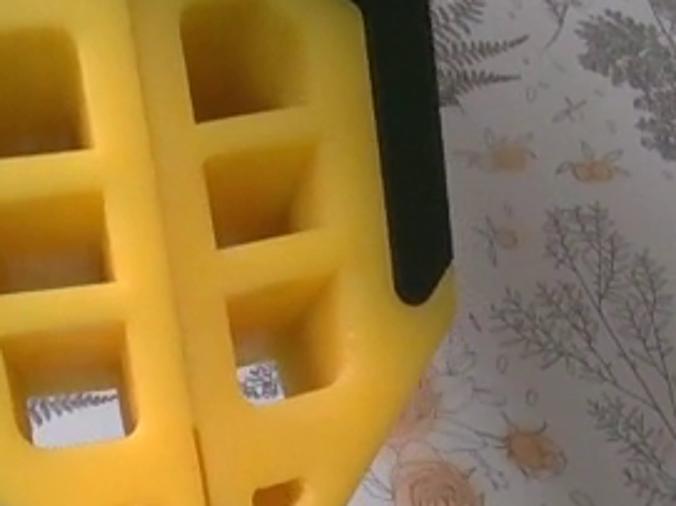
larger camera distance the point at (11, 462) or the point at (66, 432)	point at (66, 432)
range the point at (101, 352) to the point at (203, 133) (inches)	0.9
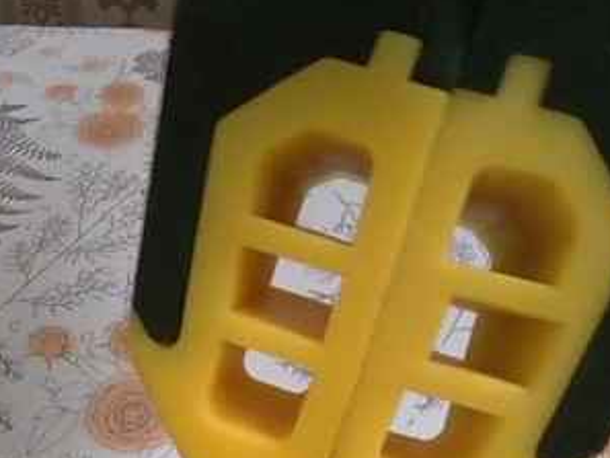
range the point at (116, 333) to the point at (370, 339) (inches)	11.2
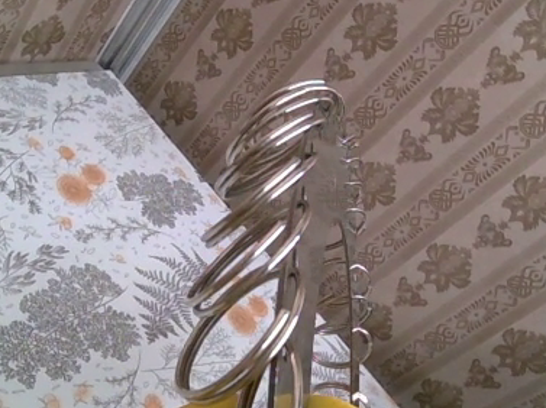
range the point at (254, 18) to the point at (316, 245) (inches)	28.2
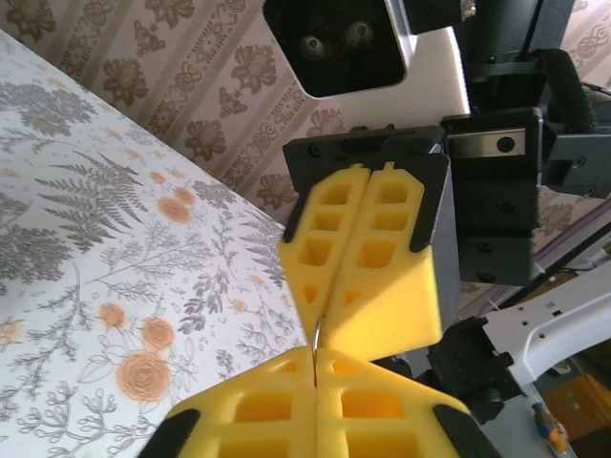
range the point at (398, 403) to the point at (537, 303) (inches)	15.0
